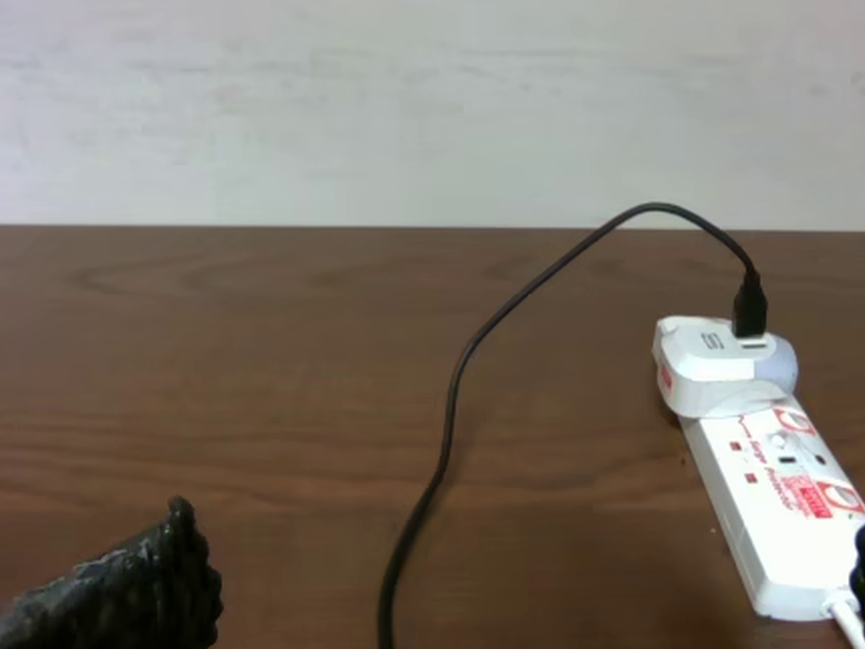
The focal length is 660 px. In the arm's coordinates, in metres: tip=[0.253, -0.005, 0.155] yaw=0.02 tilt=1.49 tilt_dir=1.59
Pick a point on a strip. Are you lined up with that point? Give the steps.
Strip: at (771, 498)
Where the gripper would land if it went straight down: below the picture
Gap right in the picture ≈ 0.116 m
Gap up in the picture ≈ 0.159 m
Picture right, in the arm's axes = (cos(yaw), sin(yaw)) = (cos(0.02), sin(0.02)) = (1.000, 0.020)
Picture up, in the arm's axes = (-sin(yaw), cos(yaw)) = (-0.020, 1.000)
Move = gap right × picture right + gap up × picture up = 0.116 × (1.000, 0.020) + 0.159 × (-0.020, 1.000) = (0.113, 0.161) m
Target = tip + move = (0.253, -0.005) + (0.113, 0.161) = (0.366, 0.156) m
Distance to move = √(0.113² + 0.161²) = 0.197 m
Lined up (within 0.02 m)? 0.197 ≥ 0.02, so no
